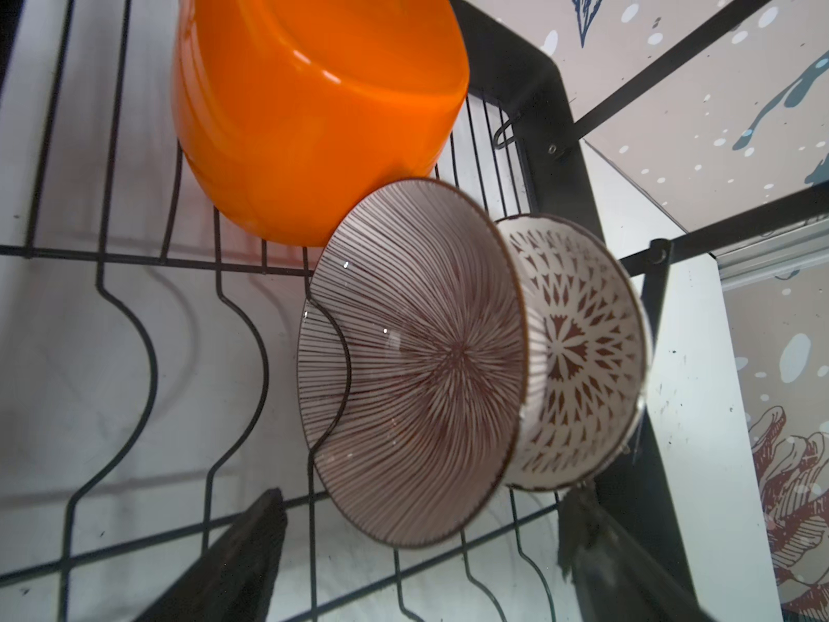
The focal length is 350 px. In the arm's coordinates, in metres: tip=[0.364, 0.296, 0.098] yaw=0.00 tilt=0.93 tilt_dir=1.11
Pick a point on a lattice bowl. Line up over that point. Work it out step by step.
Lattice bowl: at (575, 350)
Spot straight below the gripper: (360, 487)
Gap right in the image ~ 0.074 m
Gap up in the image ~ 0.047 m
Image right, in the arm's axes = (cos(yaw), sin(yaw)) = (cos(0.00), sin(0.00)) = (1.000, 0.000)
Image up, in the arm's axes = (-sin(yaw), cos(yaw)) = (0.000, 1.000)
Move = gap right * image right + gap up * image up = 0.074 * (1.000, 0.000) + 0.047 * (0.000, 1.000) = (0.074, 0.047) m
Target = tip + move = (0.364, 0.296) + (0.074, 0.047) = (0.438, 0.343) m
Length of the move = sqrt(0.074**2 + 0.047**2) = 0.088 m
Lined up already (within 0.02 m)? 0.088 >= 0.02, so no
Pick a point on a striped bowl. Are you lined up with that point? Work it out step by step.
Striped bowl: at (414, 360)
Spot straight below the gripper: (360, 487)
Gap right in the image ~ 0.023 m
Gap up in the image ~ 0.047 m
Image right, in the arm's axes = (cos(yaw), sin(yaw)) = (cos(0.00), sin(0.00)) = (1.000, 0.000)
Image up, in the arm's axes = (-sin(yaw), cos(yaw)) = (0.000, 1.000)
Move = gap right * image right + gap up * image up = 0.023 * (1.000, 0.000) + 0.047 * (0.000, 1.000) = (0.023, 0.047) m
Target = tip + move = (0.364, 0.296) + (0.023, 0.047) = (0.387, 0.343) m
Length of the move = sqrt(0.023**2 + 0.047**2) = 0.052 m
Lined up (within 0.02 m)? 0.052 >= 0.02, so no
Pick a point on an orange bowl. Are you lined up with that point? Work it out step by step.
Orange bowl: at (318, 112)
Spot straight below the gripper: (360, 487)
Gap right in the image ~ -0.038 m
Gap up in the image ~ 0.107 m
Image right, in the arm's axes = (cos(yaw), sin(yaw)) = (cos(0.00), sin(0.00)) = (1.000, 0.000)
Image up, in the arm's axes = (-sin(yaw), cos(yaw)) = (0.000, 1.000)
Move = gap right * image right + gap up * image up = -0.038 * (1.000, 0.000) + 0.107 * (0.000, 1.000) = (-0.038, 0.107) m
Target = tip + move = (0.364, 0.296) + (-0.038, 0.107) = (0.326, 0.403) m
Length of the move = sqrt((-0.038)**2 + 0.107**2) = 0.114 m
Lined up (within 0.02 m)? 0.114 >= 0.02, so no
